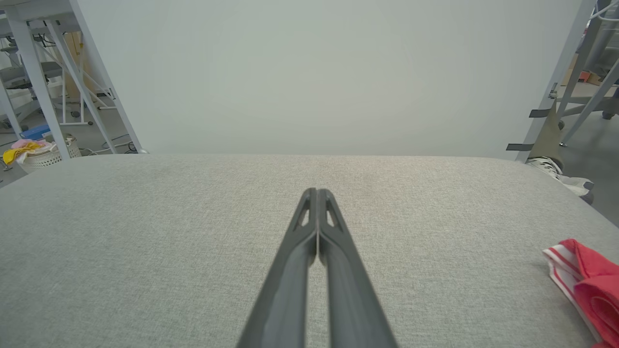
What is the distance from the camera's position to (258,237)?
28.1 centimetres

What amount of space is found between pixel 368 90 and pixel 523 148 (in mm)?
457

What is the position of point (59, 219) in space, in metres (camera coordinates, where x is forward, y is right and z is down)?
(0.331, -0.366, 0.070)

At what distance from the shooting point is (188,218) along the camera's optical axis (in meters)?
0.316

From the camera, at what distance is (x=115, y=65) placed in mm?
680

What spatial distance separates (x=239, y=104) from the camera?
68.8 cm

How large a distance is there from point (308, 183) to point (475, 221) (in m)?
0.228

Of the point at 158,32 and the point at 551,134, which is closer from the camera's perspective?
the point at 158,32

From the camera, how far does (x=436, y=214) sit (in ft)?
0.993

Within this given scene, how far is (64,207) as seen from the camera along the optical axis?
35.6 cm

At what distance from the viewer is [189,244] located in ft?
0.908

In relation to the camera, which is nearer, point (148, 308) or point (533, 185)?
point (148, 308)

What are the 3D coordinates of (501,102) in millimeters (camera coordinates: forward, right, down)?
(576, 482, -174)

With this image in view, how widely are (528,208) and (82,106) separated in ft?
10.176

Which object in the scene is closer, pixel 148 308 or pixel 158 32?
pixel 148 308

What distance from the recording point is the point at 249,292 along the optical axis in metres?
0.226

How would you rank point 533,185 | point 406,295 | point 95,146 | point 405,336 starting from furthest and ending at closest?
point 95,146 > point 533,185 > point 406,295 > point 405,336

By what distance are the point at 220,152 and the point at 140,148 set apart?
0.315 metres

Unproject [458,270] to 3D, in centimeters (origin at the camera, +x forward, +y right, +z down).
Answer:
(23.4, 15.1, 9.9)

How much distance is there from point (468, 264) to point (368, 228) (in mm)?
107

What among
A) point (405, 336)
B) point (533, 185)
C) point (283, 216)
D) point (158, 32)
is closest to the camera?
point (405, 336)

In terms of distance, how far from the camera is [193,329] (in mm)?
201

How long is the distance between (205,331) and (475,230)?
30.6cm
